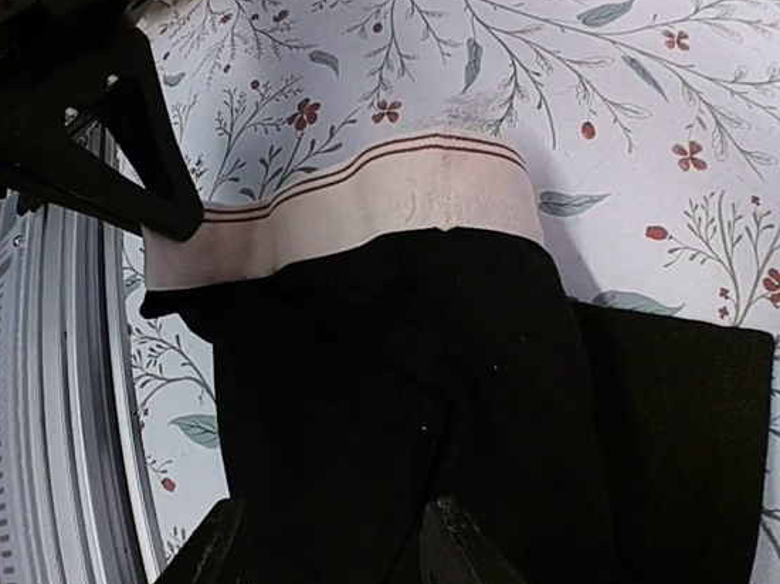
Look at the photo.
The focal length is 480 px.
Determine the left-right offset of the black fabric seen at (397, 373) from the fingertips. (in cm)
Close to 2.3cm to the right.

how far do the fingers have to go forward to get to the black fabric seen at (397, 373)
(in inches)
Approximately 2.7in.

